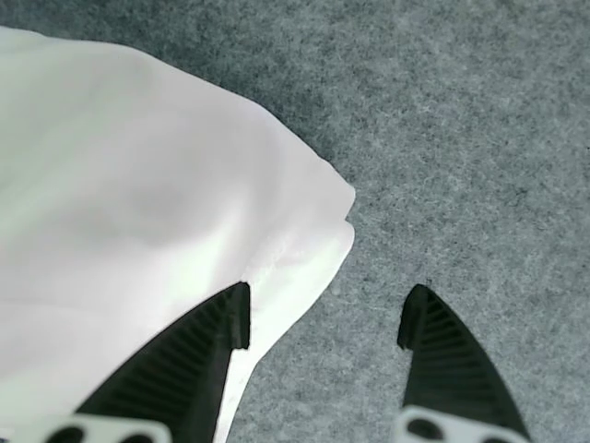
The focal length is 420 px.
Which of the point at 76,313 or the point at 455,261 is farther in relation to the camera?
the point at 455,261

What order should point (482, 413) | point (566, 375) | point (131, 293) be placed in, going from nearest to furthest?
point (482, 413), point (131, 293), point (566, 375)

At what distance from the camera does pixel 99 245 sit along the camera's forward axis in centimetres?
14.9

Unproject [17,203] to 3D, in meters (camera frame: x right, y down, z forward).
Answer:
(-0.094, -0.005, 0.147)

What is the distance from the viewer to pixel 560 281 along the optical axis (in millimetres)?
184

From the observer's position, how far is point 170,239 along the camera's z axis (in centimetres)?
14.7

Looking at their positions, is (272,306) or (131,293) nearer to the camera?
(131,293)

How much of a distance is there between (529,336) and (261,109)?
15.1cm

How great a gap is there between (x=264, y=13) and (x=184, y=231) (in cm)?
8.6

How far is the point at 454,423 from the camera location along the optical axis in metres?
0.074

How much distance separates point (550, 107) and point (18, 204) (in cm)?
20.9

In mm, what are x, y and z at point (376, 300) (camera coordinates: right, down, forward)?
(37, 35, 175)

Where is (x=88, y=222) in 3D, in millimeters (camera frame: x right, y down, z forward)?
(-70, 2, 147)

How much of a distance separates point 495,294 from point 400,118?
0.281 ft

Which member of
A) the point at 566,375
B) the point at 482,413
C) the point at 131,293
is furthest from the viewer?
the point at 566,375

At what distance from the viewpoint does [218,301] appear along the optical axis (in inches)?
4.43

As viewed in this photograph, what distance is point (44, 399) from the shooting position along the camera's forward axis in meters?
0.146

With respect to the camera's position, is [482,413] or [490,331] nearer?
[482,413]

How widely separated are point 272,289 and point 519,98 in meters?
0.127

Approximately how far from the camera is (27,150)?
0.471 ft

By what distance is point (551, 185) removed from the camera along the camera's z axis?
0.586ft

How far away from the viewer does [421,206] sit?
0.567 ft

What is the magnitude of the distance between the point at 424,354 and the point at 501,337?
111mm
